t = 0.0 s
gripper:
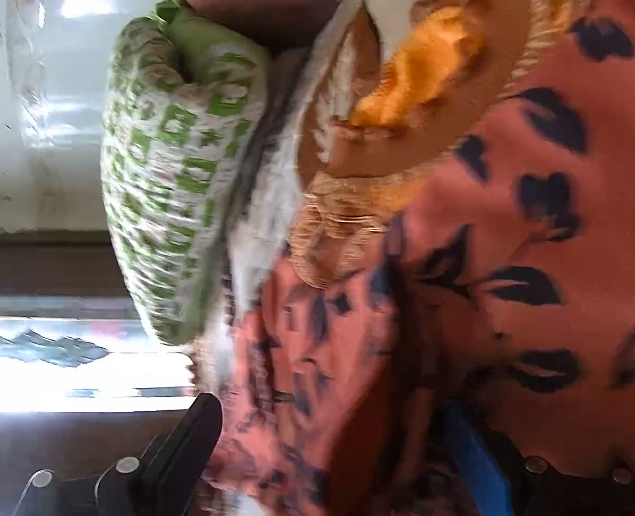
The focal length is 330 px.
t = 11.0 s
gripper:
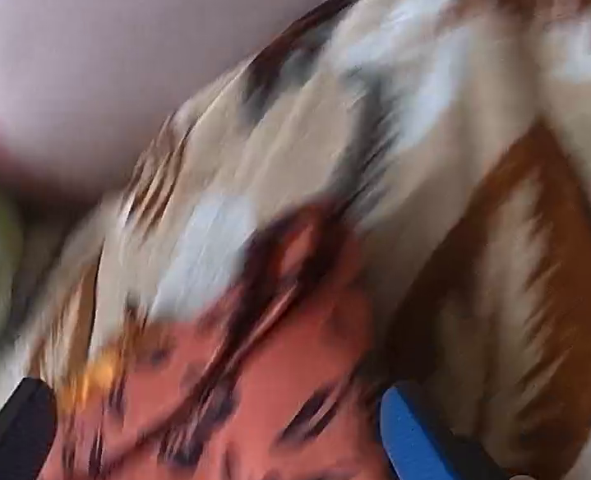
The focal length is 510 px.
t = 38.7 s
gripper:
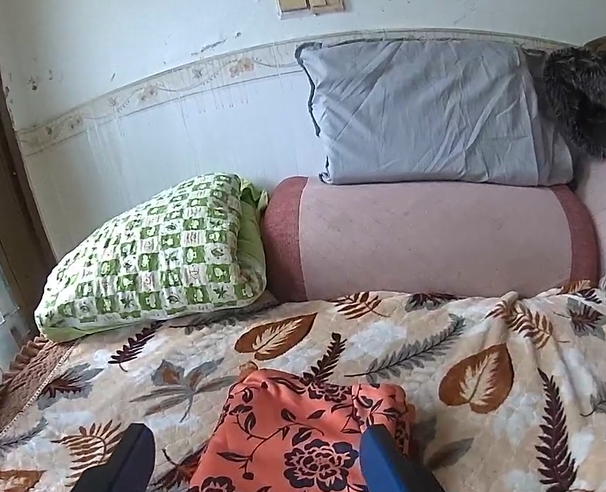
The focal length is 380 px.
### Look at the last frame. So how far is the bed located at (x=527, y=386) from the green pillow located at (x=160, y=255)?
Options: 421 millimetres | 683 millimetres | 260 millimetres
683 millimetres

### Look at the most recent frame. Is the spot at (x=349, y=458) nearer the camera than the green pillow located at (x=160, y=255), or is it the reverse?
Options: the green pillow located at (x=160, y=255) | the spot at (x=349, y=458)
the spot at (x=349, y=458)

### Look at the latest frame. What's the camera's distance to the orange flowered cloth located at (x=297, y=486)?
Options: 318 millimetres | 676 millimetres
318 millimetres

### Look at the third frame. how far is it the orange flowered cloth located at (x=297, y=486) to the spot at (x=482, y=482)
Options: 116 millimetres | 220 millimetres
220 millimetres

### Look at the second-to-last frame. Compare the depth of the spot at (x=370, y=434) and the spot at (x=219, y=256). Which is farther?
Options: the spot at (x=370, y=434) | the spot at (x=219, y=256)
the spot at (x=219, y=256)

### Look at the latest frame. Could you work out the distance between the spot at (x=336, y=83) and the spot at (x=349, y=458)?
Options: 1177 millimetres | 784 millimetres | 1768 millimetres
784 millimetres

